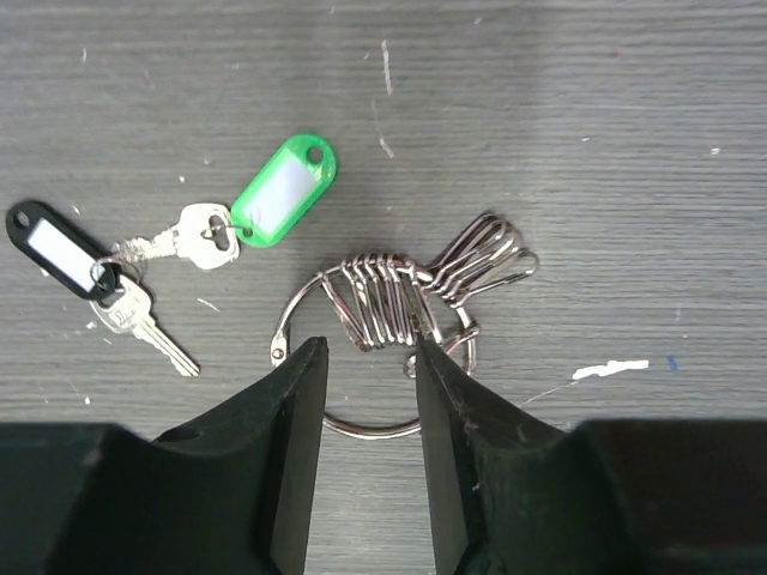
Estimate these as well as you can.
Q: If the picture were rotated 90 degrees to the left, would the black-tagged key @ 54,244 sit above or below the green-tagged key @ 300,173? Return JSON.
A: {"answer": "below"}
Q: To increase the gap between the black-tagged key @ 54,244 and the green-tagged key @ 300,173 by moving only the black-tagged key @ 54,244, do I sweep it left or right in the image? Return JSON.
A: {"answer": "left"}
